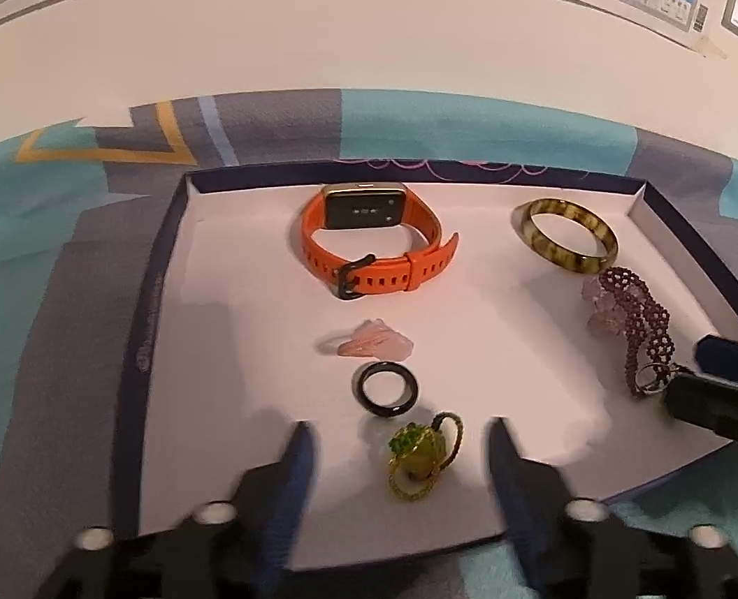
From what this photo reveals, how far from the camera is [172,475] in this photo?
12.1 cm

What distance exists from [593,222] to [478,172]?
8.3cm

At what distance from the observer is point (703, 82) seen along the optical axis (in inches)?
10.99

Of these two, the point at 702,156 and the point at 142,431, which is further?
the point at 702,156

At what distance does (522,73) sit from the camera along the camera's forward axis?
0.901ft

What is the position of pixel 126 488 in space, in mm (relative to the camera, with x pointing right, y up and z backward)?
(-68, -50, -96)

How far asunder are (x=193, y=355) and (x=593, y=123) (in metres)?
0.332

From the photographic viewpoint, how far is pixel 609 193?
25.3cm

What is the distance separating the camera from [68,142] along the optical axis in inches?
8.97

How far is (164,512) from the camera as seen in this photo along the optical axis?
0.108 metres

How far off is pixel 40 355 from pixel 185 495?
0.101m

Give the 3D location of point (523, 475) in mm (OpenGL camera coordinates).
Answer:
(34, -39, -86)

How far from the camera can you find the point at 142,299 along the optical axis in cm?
14.0

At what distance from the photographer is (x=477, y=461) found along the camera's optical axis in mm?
137

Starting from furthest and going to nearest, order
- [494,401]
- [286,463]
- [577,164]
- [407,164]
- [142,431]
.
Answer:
[577,164] → [407,164] → [494,401] → [142,431] → [286,463]

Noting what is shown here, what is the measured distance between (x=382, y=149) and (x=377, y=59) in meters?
0.064

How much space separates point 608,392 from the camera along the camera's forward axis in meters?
0.160

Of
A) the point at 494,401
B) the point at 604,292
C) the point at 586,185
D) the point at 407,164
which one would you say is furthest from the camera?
the point at 586,185

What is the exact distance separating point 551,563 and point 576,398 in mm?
109

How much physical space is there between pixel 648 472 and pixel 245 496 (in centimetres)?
14.8

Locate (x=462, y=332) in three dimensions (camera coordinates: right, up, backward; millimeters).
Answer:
(39, -14, -177)

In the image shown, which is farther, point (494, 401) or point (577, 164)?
point (577, 164)

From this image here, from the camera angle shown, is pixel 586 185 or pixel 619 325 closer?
pixel 619 325
